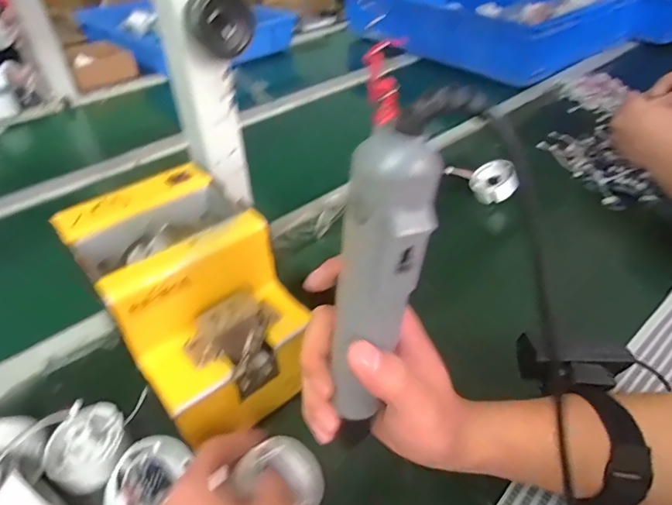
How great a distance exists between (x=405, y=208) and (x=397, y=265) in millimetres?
26

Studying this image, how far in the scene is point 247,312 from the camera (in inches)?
13.47

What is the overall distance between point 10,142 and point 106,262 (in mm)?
723

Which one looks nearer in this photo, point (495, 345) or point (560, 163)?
point (495, 345)

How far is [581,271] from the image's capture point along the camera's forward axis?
1.930ft

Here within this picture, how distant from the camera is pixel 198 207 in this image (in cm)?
39.2

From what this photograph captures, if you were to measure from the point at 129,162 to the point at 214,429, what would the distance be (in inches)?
21.36

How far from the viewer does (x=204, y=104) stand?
16.50 inches

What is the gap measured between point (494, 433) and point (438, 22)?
88.9cm

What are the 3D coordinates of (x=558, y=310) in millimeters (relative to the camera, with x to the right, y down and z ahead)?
(288, 75, 593)

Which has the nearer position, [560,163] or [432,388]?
[432,388]

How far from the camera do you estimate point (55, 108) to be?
0.921 meters

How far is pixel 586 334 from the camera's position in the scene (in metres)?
0.571

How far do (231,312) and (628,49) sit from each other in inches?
45.15

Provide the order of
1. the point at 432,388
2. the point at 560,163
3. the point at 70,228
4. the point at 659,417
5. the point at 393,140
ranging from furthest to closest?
1. the point at 560,163
2. the point at 70,228
3. the point at 659,417
4. the point at 432,388
5. the point at 393,140

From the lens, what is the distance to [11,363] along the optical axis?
445mm

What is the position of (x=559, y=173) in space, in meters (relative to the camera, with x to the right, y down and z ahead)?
(0.317, -0.112, 0.651)

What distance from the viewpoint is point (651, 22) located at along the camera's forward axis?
3.489 ft

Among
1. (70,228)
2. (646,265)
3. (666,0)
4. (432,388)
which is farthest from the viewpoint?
(666,0)

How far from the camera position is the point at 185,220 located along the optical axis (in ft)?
1.271

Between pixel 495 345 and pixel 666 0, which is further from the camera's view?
pixel 666 0

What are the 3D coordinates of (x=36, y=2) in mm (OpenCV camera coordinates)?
(-549, -457, 838)
